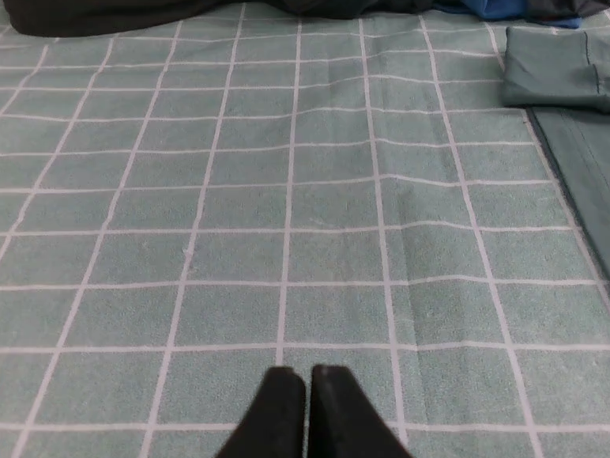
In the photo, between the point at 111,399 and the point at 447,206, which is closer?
the point at 111,399

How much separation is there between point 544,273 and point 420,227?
63 millimetres

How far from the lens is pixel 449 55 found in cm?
51.0

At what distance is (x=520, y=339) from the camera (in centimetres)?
29.8

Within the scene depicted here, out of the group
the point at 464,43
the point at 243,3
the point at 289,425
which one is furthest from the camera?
the point at 243,3

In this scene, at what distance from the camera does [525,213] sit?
365 mm

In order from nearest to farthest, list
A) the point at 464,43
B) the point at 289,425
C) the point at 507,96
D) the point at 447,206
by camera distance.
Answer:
the point at 289,425 < the point at 447,206 < the point at 507,96 < the point at 464,43

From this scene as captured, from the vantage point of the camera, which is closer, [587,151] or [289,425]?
[289,425]

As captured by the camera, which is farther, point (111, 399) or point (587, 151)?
point (587, 151)

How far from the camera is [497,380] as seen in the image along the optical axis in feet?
0.924

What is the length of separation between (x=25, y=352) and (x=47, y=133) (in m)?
0.187

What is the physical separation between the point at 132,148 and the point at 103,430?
0.205 meters

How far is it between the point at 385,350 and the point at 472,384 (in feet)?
0.122

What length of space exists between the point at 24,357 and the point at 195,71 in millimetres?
268

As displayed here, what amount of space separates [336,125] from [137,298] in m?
0.178

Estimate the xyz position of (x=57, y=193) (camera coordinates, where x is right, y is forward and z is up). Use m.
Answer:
(-0.137, 0.394, 0.020)

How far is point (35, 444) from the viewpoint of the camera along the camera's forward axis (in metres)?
0.265

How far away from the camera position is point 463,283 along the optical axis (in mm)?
325

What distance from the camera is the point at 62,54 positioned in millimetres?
539

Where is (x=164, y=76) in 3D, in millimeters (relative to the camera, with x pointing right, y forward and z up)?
(-99, 504, 108)

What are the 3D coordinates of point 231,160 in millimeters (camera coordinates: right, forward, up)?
(-43, 414, 39)

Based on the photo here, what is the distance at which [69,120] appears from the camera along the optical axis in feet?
1.502

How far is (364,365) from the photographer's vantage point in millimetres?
290
